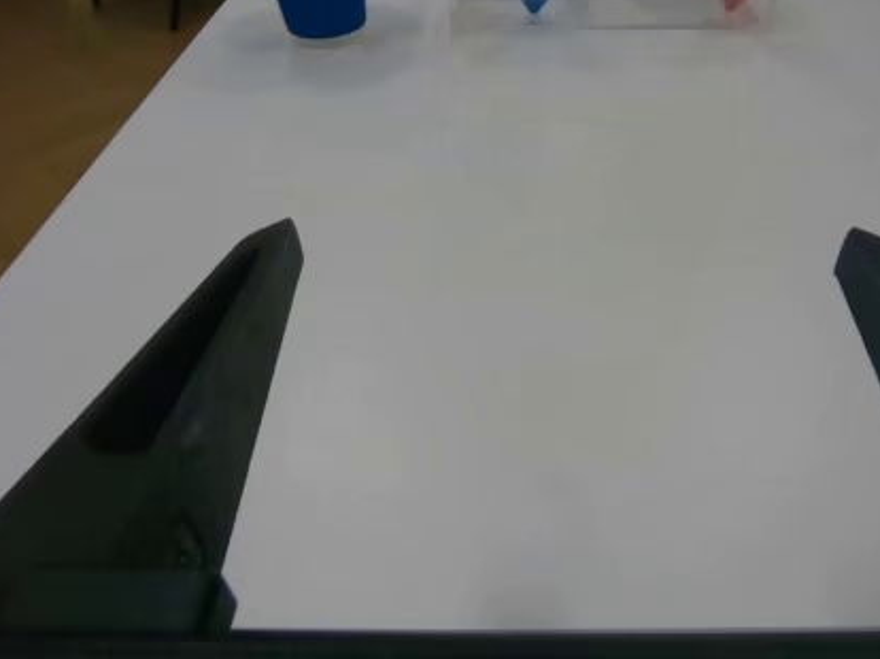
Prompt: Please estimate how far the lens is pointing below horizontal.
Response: 48°.

